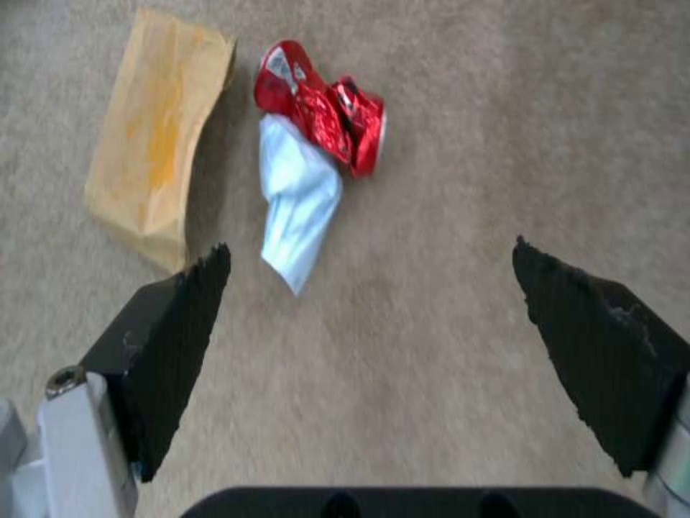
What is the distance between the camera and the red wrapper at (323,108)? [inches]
Estimated at 12.1 in.
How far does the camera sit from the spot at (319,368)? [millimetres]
That's 316 mm.
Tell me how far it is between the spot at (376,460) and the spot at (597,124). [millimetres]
~312 mm
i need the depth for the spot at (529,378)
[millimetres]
The camera is 305 mm from the spot at (529,378).
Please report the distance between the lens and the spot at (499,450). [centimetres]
It's about 29.8 cm away.
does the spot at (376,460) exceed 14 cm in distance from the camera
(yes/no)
Yes
